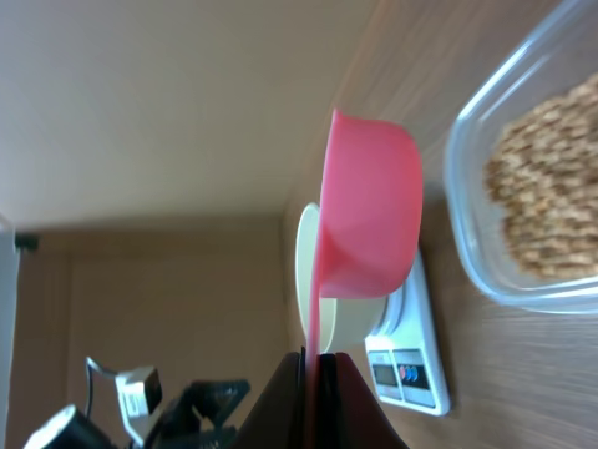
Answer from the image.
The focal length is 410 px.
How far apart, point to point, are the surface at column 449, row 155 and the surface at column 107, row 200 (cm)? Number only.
98.2
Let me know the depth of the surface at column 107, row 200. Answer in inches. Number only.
40.8
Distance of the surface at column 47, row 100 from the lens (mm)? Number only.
653
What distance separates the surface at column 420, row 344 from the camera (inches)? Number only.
15.0
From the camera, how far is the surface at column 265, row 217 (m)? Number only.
1.260
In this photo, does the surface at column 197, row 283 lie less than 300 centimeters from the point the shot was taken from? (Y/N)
Y
